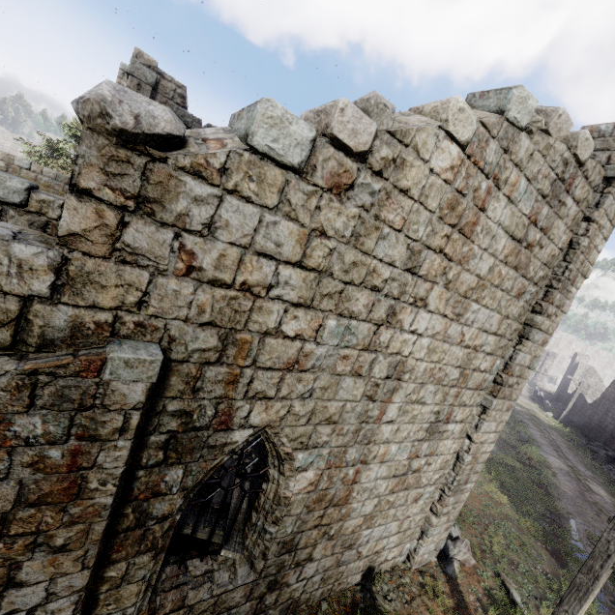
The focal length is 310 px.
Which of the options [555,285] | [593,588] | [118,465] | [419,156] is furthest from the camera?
[555,285]

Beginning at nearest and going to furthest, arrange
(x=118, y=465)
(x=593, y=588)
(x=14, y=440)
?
(x=14, y=440), (x=118, y=465), (x=593, y=588)

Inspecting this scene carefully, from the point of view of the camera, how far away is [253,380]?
4091 millimetres

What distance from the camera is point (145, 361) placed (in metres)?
2.89

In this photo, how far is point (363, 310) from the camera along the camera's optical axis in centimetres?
471

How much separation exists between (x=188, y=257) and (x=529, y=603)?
13190 millimetres

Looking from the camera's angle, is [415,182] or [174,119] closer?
[174,119]

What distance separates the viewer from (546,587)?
9751 millimetres

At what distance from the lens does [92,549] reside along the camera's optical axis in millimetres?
3292

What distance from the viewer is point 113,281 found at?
111 inches

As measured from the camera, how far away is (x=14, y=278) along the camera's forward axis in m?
2.45

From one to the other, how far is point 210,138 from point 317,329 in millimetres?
2617

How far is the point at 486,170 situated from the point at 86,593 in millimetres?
8163

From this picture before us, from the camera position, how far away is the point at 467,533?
1081 cm

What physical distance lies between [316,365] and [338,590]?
21.7ft

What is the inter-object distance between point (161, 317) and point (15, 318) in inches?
43.1

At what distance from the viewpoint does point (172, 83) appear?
9.92 meters

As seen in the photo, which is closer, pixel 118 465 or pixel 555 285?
pixel 118 465

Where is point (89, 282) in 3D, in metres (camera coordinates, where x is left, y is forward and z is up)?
(1.92, 2.72, 0.22)

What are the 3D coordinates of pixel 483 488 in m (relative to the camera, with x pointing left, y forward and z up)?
(-7.86, 13.87, -8.12)

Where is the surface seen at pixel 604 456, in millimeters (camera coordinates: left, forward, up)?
(-23938, 24970, -12040)

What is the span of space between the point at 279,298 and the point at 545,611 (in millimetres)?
12325

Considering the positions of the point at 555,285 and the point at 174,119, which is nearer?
the point at 174,119
